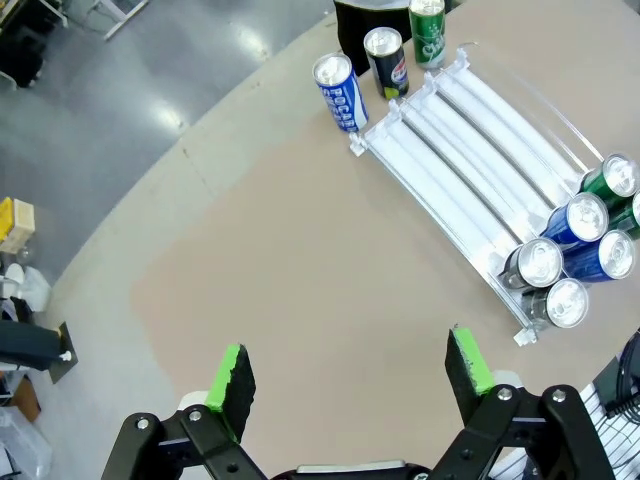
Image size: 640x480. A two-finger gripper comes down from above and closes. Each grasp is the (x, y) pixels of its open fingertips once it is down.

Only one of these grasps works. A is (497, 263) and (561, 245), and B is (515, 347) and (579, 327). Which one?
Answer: A

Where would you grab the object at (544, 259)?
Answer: [[505, 296], [569, 262]]

